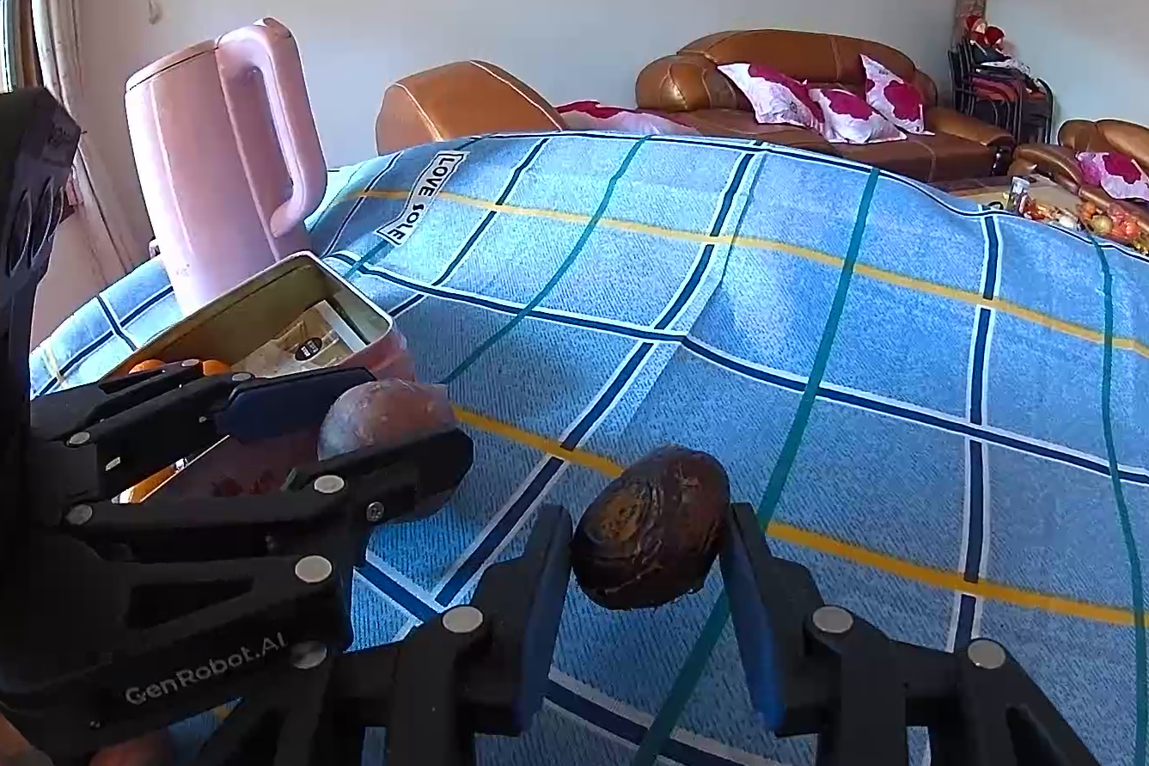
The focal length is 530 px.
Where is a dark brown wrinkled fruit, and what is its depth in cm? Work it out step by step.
Pixel: (649, 530)
Edges: (595, 498), (714, 562)
Apparent span = √((714 − 595)² + (562 − 498)²) = 135 px
Real span ≈ 2.9 cm
Distance from the camera = focal length × real span ÷ apparent span = 530 × 2.9 ÷ 135 = 11.4 cm
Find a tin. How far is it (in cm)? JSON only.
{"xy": [292, 297], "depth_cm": 26.1}
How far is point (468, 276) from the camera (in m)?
0.312
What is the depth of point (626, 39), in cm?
207.9
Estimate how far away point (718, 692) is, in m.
0.125
